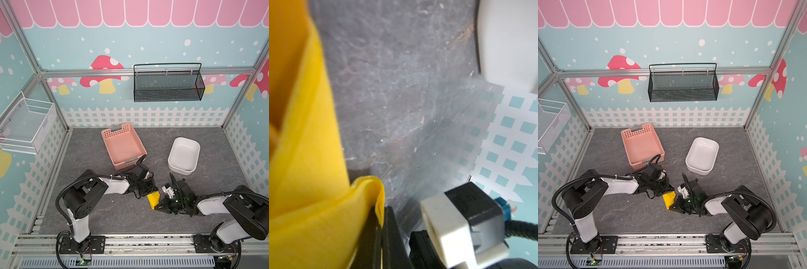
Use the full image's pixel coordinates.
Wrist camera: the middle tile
The picture puts the paper napkin at pixel (378,200) at a depth of 8.8 cm.
Judging by eye, the point at (425,200) is 12.1 cm from the camera.
Measured point to point, the point at (531,76) and the paper napkin at pixel (378,200) are 17.2 cm apart.
The point at (504,183) and the point at (360,82) differ in depth, and the closer of them is the point at (360,82).
From the lens, the point at (386,74) is about 7.2 cm away.
Seen from the camera, the point at (455,217) lies at a depth of 10.4 cm.
The camera depth at the point at (531,76) is 15.8 cm.
The estimated depth of the point at (376,137) from the camera is 8.3 cm.
